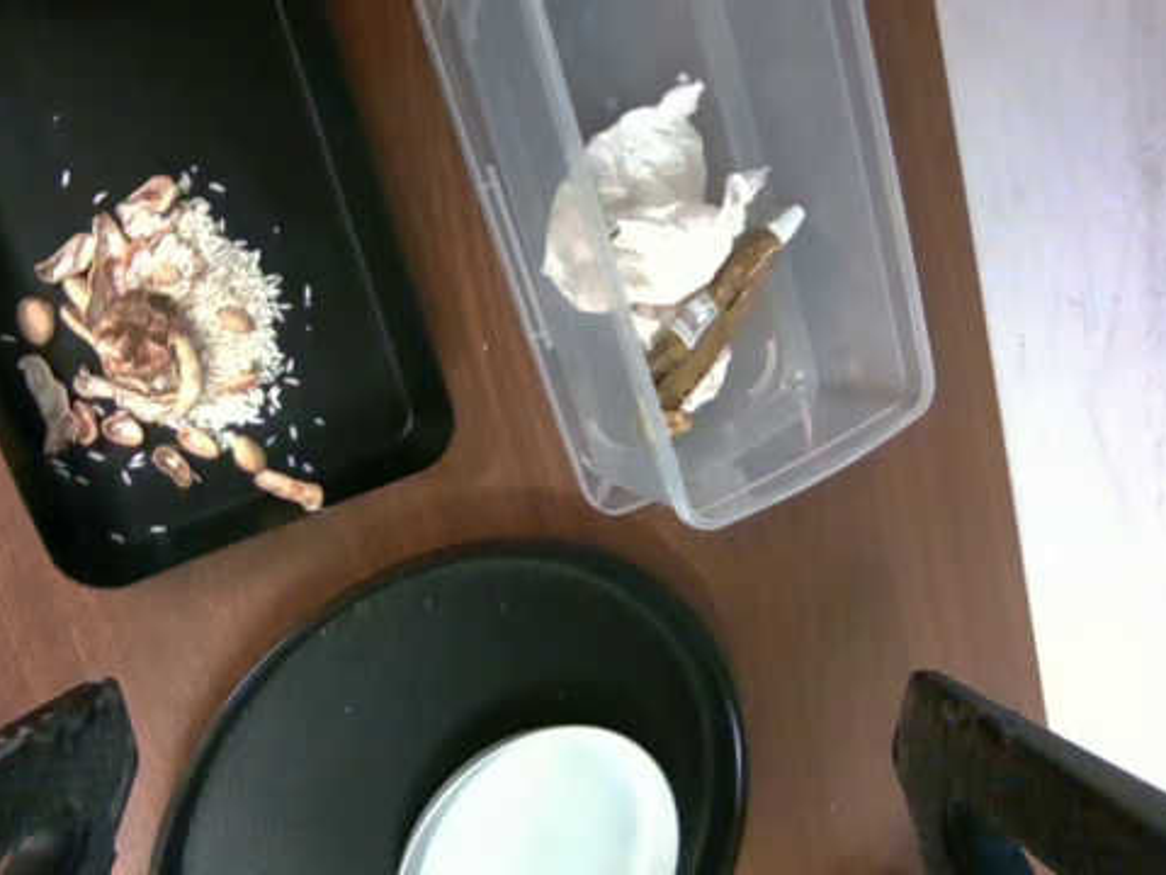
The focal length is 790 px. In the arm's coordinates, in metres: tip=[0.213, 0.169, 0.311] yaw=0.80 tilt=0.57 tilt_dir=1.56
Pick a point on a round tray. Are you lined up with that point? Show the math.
Round tray: at (511, 640)
Going straight down, the gripper lands at: (241, 462)
Offset right in the picture ≈ 0.148 m
Offset up in the picture ≈ -0.109 m
Picture right, in the arm's axes = (cos(yaw), sin(yaw)) = (cos(0.80), sin(0.80)) = (0.697, 0.717)
Picture up, in the arm's axes = (-sin(yaw), cos(yaw)) = (-0.717, 0.697)
Move = offset right · picture right + offset up · picture up = 0.148 · (0.697, 0.717) + (-0.109) · (-0.717, 0.697) = (0.181, 0.030) m
New position = tip + move = (0.213, 0.169) + (0.181, 0.030) = (0.394, 0.199) m
Length of the move = √(0.181² + 0.030²) = 0.183 m
Lined up (within 0.02 m)? 0.183 ≥ 0.02, so no
